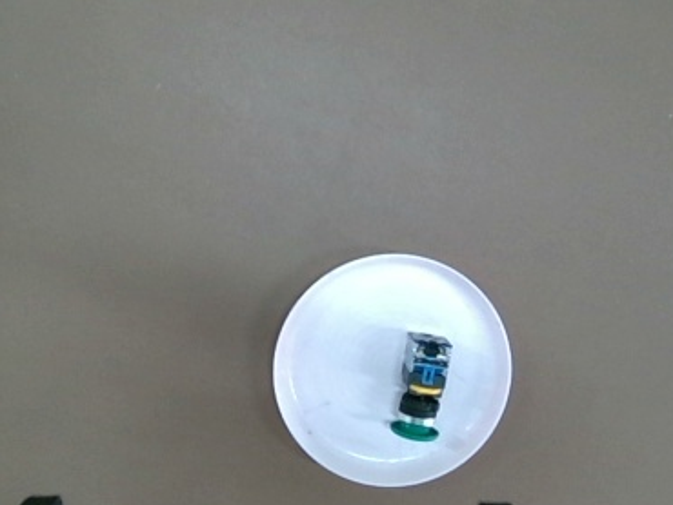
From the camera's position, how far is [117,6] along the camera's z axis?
0.537 m

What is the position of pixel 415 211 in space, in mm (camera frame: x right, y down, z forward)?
(62, -32, 558)

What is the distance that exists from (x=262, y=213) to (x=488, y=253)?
7.14 inches

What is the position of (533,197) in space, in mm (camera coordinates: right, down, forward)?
(156, -44, 560)

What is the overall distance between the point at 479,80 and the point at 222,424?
340mm

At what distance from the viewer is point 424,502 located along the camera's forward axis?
1.889 ft

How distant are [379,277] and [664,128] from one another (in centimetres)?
25.5

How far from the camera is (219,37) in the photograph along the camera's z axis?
0.542 meters

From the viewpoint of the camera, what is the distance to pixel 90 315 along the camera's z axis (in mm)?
554

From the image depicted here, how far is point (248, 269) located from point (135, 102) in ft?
0.513

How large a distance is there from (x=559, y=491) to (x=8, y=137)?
0.526 meters

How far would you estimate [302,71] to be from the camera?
21.51 inches

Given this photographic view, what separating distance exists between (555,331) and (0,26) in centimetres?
49.6

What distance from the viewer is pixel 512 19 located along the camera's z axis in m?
0.550

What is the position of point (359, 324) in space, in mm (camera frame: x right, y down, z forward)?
(18, 57, 558)

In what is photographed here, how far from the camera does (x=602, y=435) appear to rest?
577mm

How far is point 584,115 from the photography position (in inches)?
21.94

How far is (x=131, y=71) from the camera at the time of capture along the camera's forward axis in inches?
21.32
